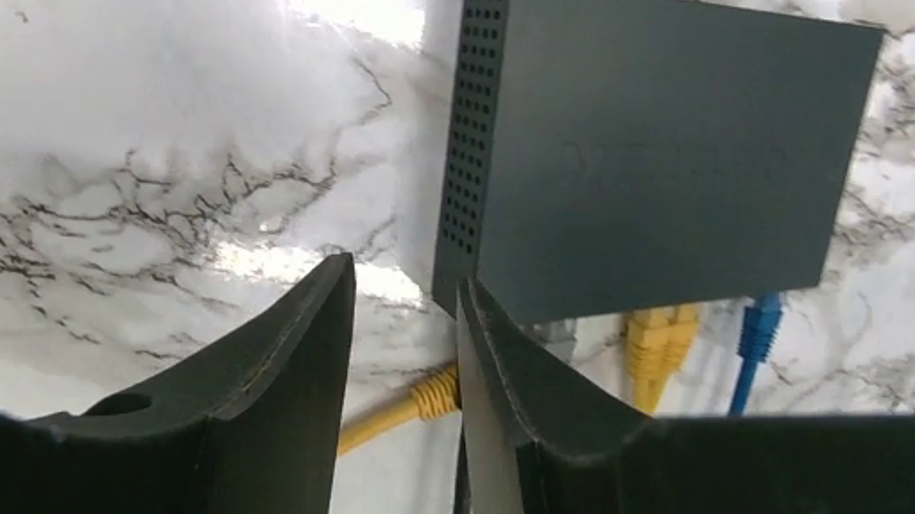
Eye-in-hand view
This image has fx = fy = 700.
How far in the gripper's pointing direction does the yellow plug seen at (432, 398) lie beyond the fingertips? For the fingertips to be even with the yellow plug seen at (432, 398), the arm must advance 17 mm.
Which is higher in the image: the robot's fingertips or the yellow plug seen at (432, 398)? In the image, the robot's fingertips appear higher than the yellow plug seen at (432, 398).
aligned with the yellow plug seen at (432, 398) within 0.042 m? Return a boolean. False
